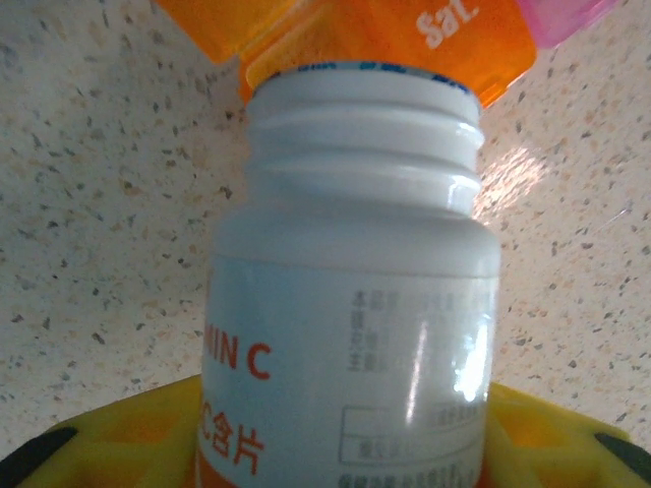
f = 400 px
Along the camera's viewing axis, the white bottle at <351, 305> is 4.7 cm out.
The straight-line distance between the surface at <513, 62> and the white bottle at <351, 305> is 7.1 cm.
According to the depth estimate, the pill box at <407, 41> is 8.1 cm from the camera.
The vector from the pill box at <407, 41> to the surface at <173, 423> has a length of 8.5 cm.
